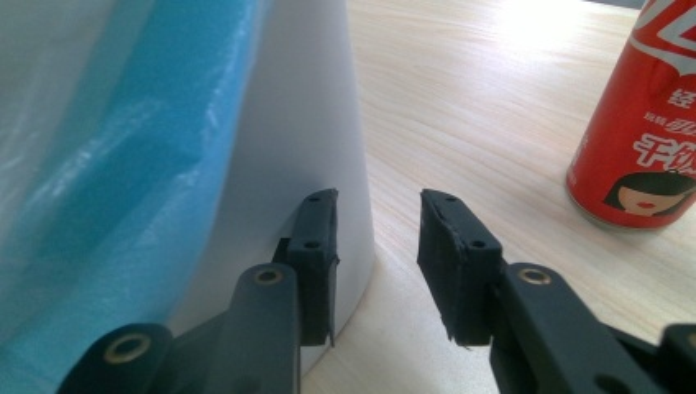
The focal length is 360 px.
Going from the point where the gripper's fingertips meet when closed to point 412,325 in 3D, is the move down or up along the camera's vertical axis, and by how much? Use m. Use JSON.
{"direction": "down", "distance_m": 0.057}

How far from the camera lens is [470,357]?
163 mm

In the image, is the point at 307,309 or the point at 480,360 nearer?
the point at 307,309

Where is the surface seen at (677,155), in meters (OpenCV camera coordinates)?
(0.138, -0.017, 0.148)

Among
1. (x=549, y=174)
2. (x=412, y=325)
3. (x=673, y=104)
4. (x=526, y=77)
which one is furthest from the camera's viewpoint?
(x=526, y=77)

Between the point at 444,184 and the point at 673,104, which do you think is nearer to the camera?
the point at 673,104

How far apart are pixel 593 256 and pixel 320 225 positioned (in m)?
0.17

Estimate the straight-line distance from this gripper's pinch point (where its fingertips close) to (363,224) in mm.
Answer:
54

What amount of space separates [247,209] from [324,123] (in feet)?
0.10

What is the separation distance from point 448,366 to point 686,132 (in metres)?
0.14

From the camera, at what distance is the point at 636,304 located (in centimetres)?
16.7

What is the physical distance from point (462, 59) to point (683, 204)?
0.667 ft

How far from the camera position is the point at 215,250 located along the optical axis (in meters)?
0.09

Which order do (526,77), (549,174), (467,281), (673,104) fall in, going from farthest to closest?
(526,77)
(549,174)
(673,104)
(467,281)

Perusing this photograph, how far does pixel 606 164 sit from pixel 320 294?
16.7 cm

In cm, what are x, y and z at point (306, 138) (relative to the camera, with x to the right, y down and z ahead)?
(-1.1, -1.5, 9.3)

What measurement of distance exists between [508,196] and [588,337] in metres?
0.17

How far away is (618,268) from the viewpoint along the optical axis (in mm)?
179

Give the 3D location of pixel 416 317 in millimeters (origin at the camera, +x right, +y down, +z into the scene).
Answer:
(34, 61, 178)

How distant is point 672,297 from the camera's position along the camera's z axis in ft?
0.55

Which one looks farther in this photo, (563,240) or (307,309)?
(563,240)

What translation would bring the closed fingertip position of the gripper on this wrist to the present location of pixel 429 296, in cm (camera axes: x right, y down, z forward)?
(3.4, 4.5, 7.2)

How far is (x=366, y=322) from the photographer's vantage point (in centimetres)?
18.0

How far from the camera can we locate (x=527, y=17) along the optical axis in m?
0.35

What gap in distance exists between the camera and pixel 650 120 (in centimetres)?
14.6

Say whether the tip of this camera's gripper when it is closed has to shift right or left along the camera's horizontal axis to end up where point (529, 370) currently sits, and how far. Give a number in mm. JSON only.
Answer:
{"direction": "right", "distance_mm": 24}

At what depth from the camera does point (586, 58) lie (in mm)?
293
